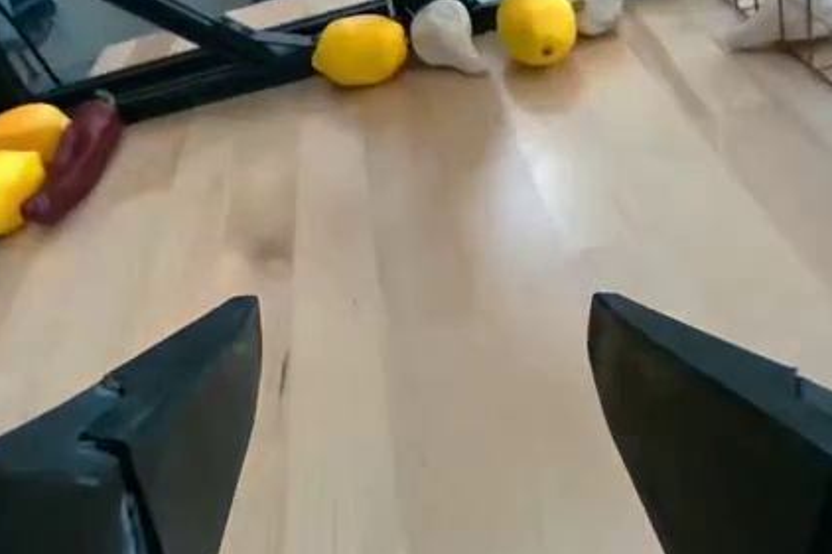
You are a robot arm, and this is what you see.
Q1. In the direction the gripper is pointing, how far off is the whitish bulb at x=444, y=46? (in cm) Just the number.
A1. 37.5

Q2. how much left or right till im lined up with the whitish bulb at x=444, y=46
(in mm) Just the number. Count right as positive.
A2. 50

